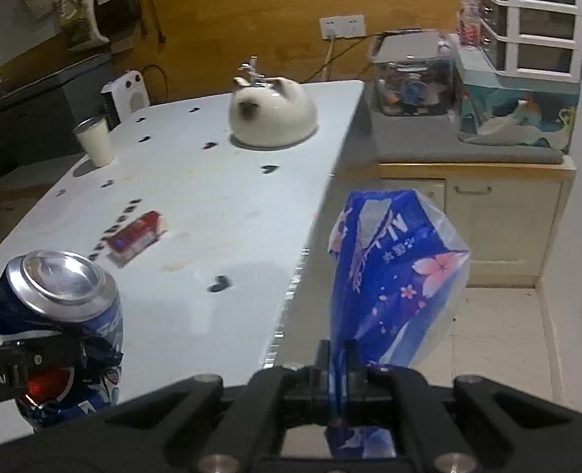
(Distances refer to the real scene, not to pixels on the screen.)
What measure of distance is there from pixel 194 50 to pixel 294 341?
1545mm

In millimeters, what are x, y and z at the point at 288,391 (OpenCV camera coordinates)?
(-1, 38, 94)

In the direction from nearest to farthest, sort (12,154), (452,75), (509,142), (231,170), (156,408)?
(156,408)
(231,170)
(509,142)
(452,75)
(12,154)

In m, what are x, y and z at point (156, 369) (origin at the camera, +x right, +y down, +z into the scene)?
(-0.146, 0.139, 0.396)

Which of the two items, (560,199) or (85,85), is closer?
(560,199)

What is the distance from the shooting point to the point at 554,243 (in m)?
1.049

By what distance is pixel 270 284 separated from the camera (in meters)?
0.458

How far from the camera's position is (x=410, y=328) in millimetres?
124

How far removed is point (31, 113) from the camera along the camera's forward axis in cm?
155.6

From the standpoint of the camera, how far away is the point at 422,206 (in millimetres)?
137

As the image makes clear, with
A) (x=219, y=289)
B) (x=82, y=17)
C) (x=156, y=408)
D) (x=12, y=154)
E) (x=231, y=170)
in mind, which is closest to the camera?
(x=156, y=408)

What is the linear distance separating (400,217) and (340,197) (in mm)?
514

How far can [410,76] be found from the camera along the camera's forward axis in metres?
1.097

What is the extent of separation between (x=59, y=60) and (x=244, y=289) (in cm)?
201.0

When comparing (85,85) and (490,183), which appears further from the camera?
(85,85)

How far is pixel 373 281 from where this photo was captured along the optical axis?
129 millimetres

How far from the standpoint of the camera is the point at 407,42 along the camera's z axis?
1.174 m

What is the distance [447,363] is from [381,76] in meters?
0.892

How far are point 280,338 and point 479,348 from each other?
95.1 cm

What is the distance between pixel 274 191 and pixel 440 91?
781mm

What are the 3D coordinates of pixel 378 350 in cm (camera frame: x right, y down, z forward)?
(2.7, 3.6, 12.1)

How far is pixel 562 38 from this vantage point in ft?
2.370

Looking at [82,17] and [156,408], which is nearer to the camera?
[156,408]
